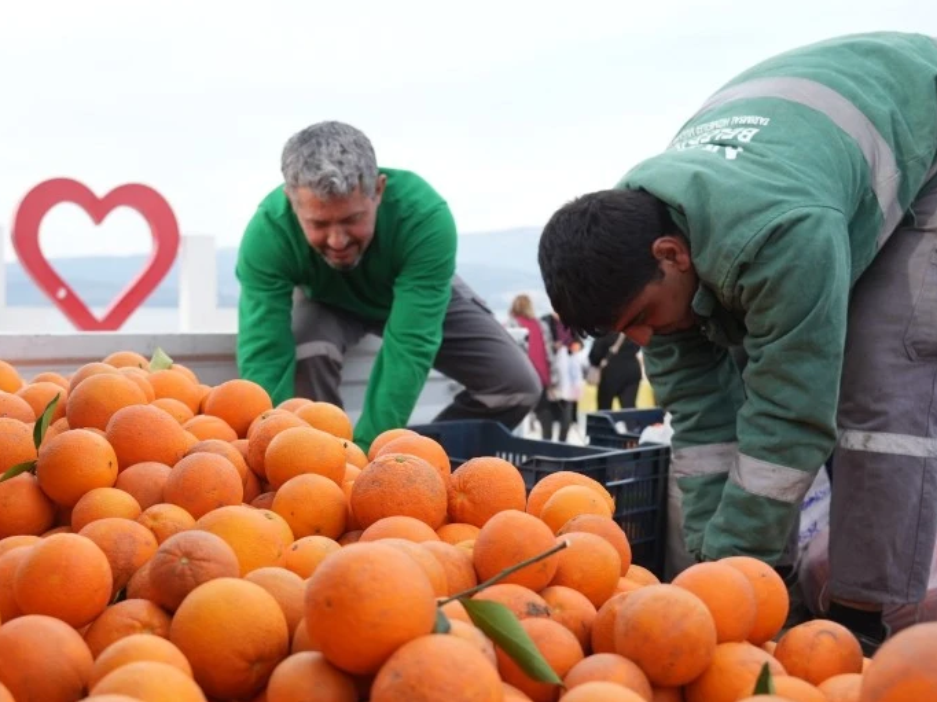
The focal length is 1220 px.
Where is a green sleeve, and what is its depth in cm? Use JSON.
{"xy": [786, 379], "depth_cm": 177.6}
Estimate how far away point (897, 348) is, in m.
1.98
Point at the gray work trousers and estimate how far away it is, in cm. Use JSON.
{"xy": [912, 372], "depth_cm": 198.1}
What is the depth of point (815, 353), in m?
1.75
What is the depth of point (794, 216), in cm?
171.0
